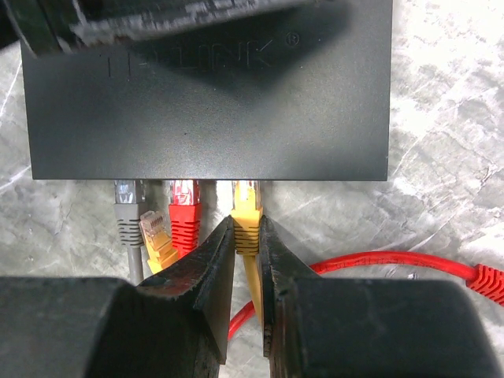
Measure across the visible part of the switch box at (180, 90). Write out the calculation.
True size ≈ 15.2 cm
Endpoints: (25, 90), (389, 90)
Size in the image = 389 - 25 = 364 px
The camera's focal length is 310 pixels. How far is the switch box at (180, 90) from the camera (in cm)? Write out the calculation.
Distance from the camera = focal length · true size / size in the image = 310 · 15.2 / 364 = 12.9 cm
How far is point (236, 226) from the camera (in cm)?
13.9
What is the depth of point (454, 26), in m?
0.128
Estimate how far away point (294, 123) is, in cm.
11.9
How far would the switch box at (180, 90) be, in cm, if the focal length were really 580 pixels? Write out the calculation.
Distance from the camera = focal length · true size / size in the image = 580 · 15.2 / 364 = 24.2 cm
